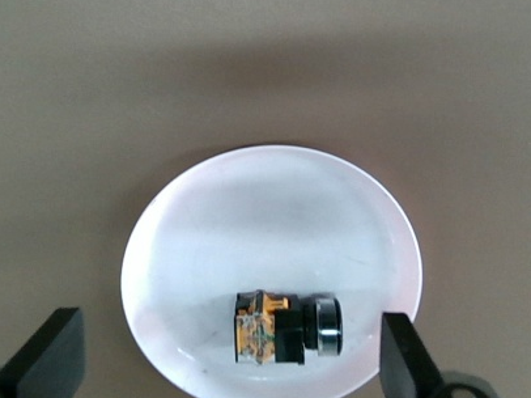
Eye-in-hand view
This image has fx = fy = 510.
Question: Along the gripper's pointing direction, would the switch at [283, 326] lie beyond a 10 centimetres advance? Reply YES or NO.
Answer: YES

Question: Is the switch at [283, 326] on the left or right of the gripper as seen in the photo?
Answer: right

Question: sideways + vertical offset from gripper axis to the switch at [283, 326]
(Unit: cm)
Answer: 2.0 to the right, 6.9 down

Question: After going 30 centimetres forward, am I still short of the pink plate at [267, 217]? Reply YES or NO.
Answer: NO

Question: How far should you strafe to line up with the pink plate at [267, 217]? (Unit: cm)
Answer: 1.1 to the right

